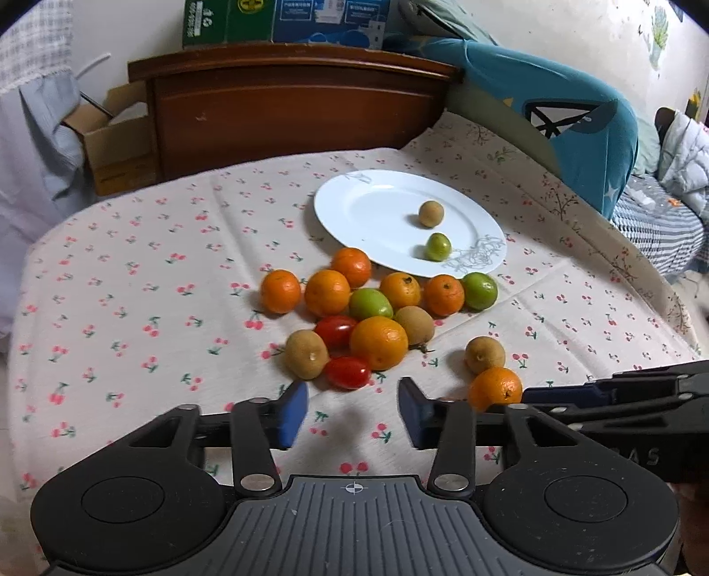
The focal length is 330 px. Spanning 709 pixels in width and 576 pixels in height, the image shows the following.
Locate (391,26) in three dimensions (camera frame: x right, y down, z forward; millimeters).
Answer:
(83, -631, 547)

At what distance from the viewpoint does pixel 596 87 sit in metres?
0.248

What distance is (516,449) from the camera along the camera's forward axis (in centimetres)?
6.8

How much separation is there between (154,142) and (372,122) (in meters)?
0.323

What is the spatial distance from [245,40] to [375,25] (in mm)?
343

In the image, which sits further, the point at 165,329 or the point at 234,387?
the point at 165,329

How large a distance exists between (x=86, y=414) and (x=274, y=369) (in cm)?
13.0

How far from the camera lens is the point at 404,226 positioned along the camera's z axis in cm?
32.8

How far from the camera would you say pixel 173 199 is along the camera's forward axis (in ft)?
1.036

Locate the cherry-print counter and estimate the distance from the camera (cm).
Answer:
(133, 284), 22.6 cm

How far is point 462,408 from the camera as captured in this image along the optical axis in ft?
0.323

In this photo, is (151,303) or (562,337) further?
(562,337)

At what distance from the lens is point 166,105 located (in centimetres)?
31.6

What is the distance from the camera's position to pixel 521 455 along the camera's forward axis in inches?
2.47

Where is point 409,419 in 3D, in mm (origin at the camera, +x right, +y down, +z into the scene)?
(21, 43, 120)

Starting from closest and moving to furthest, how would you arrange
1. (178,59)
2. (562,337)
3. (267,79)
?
(562,337) < (178,59) < (267,79)

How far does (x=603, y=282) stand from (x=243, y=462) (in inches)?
16.82

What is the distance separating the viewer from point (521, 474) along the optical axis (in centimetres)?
5.7
